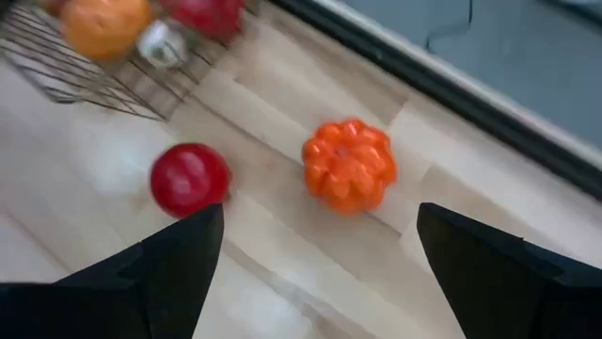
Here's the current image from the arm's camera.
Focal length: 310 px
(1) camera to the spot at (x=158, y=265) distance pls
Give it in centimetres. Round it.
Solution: 7
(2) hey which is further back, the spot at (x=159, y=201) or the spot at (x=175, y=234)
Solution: spot at (x=159, y=201)
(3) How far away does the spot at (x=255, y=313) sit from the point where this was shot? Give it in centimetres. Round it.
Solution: 28
